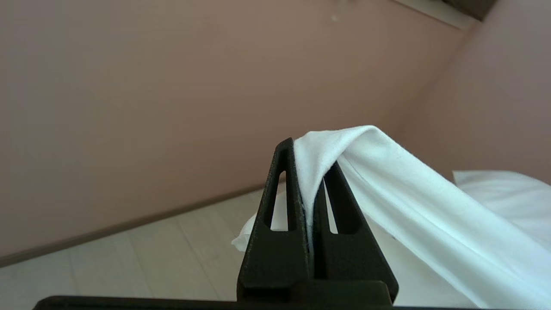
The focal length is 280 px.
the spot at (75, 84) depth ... 68.6 centimetres
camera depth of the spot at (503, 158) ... 185.9 centimetres
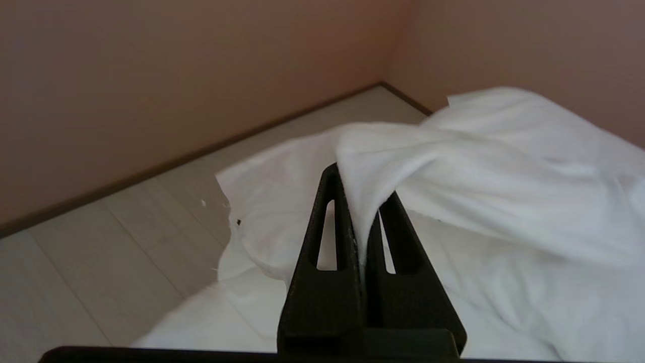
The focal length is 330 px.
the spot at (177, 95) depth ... 108.2 centimetres
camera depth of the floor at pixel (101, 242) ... 99.4 centimetres
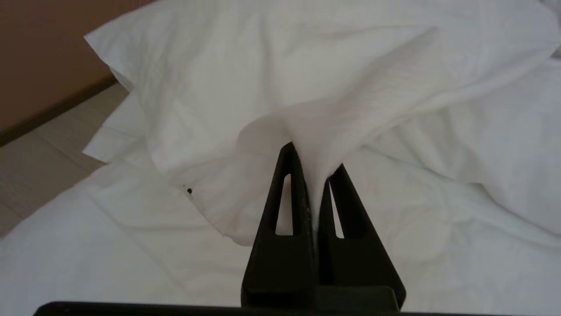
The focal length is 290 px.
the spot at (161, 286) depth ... 25.0 centimetres
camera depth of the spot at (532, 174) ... 33.4 centimetres
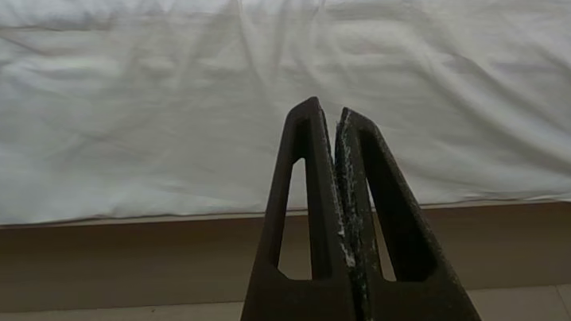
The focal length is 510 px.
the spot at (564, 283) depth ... 82.6 centimetres
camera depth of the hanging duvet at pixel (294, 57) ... 43.9 centimetres
